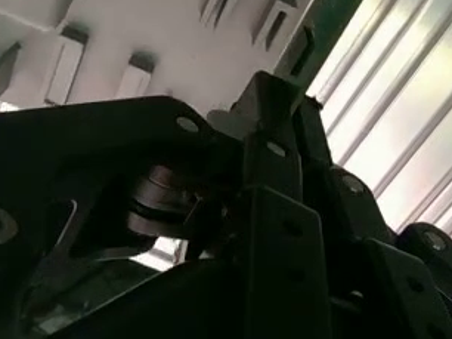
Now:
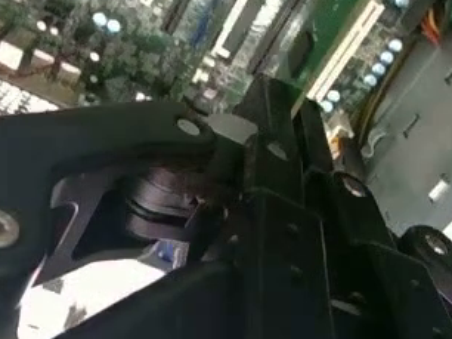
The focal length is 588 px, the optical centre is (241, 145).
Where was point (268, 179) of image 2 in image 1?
on the gripper
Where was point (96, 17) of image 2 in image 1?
out of view
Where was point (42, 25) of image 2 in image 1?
out of view
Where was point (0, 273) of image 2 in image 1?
on the gripper
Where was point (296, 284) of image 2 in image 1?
on the gripper
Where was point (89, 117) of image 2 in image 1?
on the gripper
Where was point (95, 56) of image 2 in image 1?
out of view
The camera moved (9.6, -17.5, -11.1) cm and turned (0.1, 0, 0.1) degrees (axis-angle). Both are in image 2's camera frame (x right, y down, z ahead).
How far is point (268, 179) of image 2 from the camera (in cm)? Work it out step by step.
Match in image 1: it moves with the camera, so can't triangulate
Estimated depth ≈ 11.3 cm
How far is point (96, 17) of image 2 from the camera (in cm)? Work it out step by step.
Match in image 1: out of view, so can't triangulate
Estimated depth ≈ 36.0 cm
